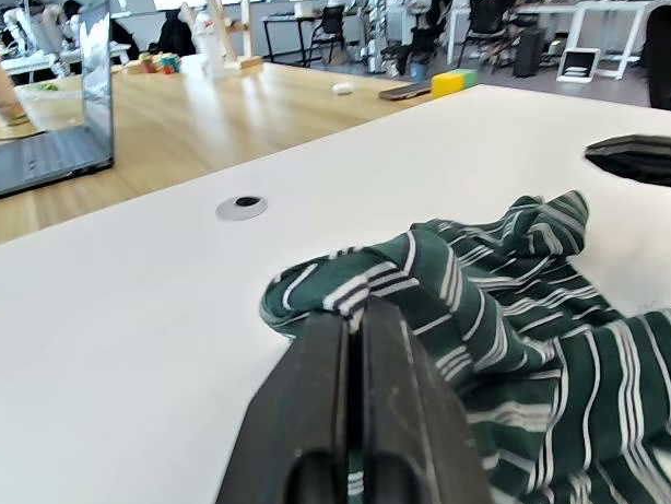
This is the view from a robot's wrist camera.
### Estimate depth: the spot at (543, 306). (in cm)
21.8 cm

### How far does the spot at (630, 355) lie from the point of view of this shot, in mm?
168 mm

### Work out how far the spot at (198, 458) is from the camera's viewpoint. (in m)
0.169 m

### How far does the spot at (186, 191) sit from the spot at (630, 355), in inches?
16.8 in

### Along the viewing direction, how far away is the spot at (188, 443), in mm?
176 mm

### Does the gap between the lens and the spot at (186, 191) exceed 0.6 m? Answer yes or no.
no

